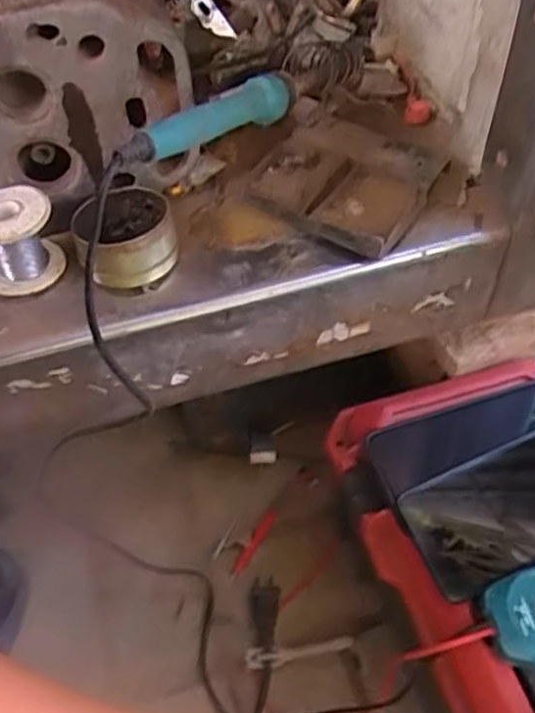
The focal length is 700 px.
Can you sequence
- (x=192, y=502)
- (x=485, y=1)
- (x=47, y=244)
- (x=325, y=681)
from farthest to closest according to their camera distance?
(x=192, y=502) → (x=325, y=681) → (x=47, y=244) → (x=485, y=1)

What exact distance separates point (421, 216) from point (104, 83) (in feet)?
0.743

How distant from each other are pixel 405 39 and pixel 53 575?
565 mm

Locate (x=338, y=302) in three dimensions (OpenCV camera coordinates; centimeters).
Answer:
(4.8, -3.7, 47.2)

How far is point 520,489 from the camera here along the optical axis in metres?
0.747

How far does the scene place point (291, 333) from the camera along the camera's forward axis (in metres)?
0.487

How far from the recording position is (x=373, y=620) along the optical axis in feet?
2.042

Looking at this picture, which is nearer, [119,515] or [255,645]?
[255,645]

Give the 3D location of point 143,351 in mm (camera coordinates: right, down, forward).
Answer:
(-82, -4, 459)

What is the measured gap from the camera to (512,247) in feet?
1.576

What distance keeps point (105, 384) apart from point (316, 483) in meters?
0.288

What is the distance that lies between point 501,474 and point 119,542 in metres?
0.398

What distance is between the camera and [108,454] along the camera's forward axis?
728 millimetres

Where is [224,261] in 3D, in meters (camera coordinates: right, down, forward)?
(-0.029, -0.063, 0.460)

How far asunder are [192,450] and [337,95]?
1.274 ft

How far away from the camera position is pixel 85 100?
1.338 feet

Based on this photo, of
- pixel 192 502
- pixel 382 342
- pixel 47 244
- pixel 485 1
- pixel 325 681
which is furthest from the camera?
pixel 192 502

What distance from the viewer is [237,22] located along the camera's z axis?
531 millimetres

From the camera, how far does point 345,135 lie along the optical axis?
0.495 m

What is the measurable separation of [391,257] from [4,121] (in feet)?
0.848

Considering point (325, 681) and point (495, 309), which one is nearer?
point (495, 309)

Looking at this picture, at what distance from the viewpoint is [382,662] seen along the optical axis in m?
0.601

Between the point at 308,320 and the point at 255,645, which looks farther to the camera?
the point at 255,645
